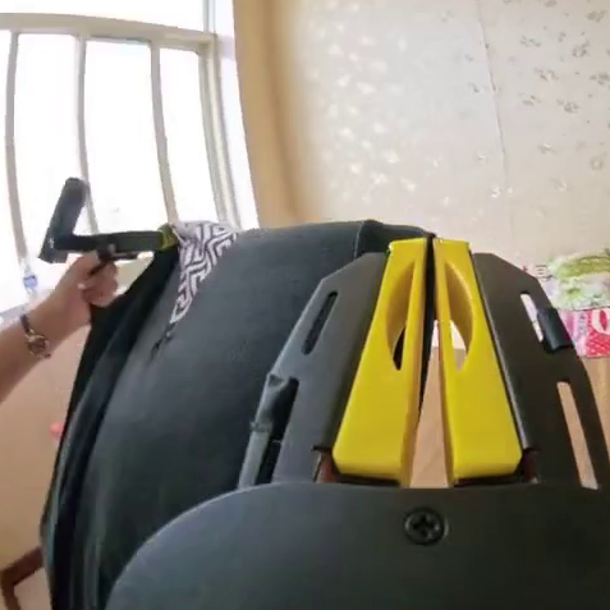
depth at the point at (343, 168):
7.7 feet
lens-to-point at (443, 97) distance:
5.4 feet
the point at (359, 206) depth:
7.8 feet
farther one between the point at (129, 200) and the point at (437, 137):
the point at (129, 200)
